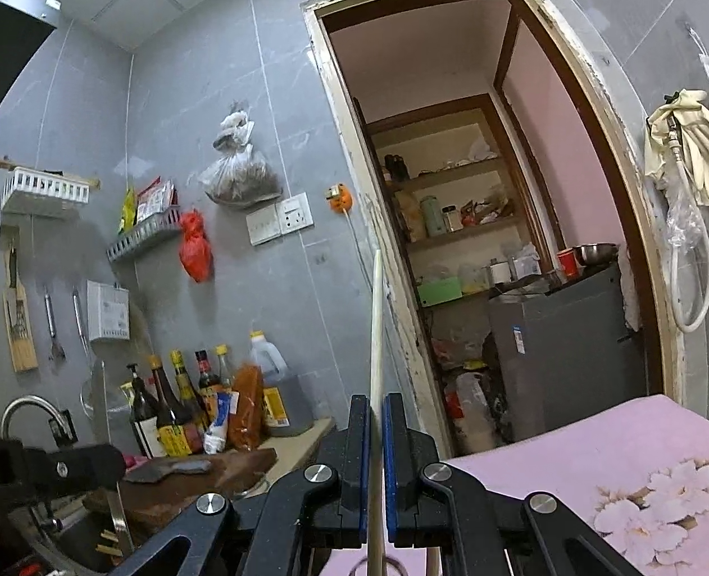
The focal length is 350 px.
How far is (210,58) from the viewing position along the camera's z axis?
914 mm

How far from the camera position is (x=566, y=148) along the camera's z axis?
1.259 meters

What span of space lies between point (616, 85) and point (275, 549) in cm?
113.5

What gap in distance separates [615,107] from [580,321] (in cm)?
72.4

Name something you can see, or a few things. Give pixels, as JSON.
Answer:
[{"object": "pale wooden chopstick", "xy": [376, 330]}, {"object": "pink flowered cloth", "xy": [676, 499]}]

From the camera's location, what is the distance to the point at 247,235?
85.8 cm

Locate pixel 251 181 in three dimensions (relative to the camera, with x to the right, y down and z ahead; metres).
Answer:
(-0.245, -0.256, 0.775)

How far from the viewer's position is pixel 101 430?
6.10 inches

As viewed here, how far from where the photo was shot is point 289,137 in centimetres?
84.1

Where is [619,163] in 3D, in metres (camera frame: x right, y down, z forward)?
(0.706, -0.357, 0.687)

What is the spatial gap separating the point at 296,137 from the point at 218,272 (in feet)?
1.346

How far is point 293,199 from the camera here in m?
0.827

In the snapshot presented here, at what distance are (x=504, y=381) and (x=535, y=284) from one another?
1.565 feet

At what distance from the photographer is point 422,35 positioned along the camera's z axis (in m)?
1.553

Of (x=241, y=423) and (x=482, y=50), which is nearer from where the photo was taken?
(x=241, y=423)

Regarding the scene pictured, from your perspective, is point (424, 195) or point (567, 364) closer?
point (567, 364)

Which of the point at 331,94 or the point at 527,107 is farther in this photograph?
the point at 527,107

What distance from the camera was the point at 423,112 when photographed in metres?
1.979
